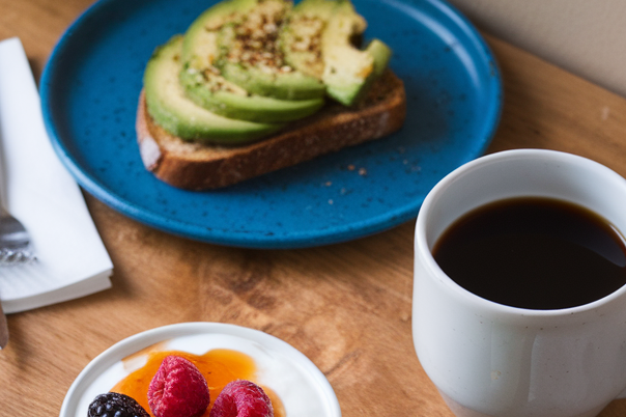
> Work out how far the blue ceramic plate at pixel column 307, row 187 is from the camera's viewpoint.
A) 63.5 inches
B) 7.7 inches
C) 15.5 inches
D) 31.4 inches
D
